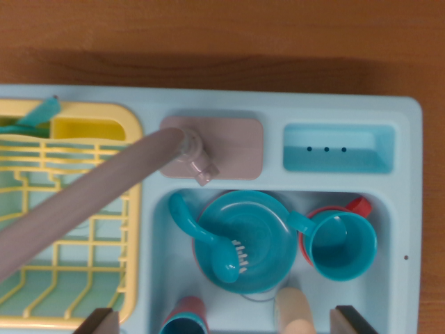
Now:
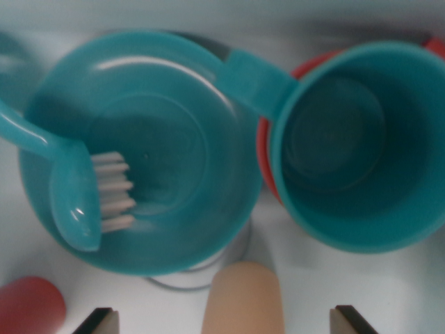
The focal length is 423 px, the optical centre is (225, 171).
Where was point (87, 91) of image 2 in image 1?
[222, 213]
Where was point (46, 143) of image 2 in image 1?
[212, 238]
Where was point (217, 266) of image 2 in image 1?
[275, 289]
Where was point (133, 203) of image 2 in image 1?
[247, 262]
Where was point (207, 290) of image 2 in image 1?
[271, 300]
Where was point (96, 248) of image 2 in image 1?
[234, 281]
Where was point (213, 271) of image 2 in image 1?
[273, 291]
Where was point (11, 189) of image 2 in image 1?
[184, 256]
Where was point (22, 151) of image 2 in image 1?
[195, 239]
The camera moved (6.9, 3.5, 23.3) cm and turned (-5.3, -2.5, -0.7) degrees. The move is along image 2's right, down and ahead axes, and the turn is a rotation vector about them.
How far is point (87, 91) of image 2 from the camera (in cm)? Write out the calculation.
In image 1: (222, 213)
Lens distortion: small
Corrected for the turn = (222, 213) rotated by (5.3, 2.5, 0.7) degrees = (240, 174)
Shift in x = 240 − 87 = 153 px
Pixels from centre = 240 − 225 = 15 px
Depth = (focal length × move right − pixels from centre × move ahead) / shift = (423 × 6.9 − 15 × 23.3) / 153 = (2918.7 − 349.5) / 153 = 2569.2 / 153 = 16.8 cm
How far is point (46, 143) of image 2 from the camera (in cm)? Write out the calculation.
In image 1: (212, 238)
Lens distortion: small
Corrected for the turn = (212, 238) rotated by (5.3, 2.5, 0.7) degrees = (230, 198)
Shift in x = 230 − 46 = 184 px
Pixels from centre = 230 − 225 = 5 px
Depth = (focal length × move right − pixels from centre × move ahead) / shift = (423 × 6.9 − 5 × 23.3) / 184 = (2918.7 − 116.5) / 184 = 2802.2 / 184 = 15.2 cm
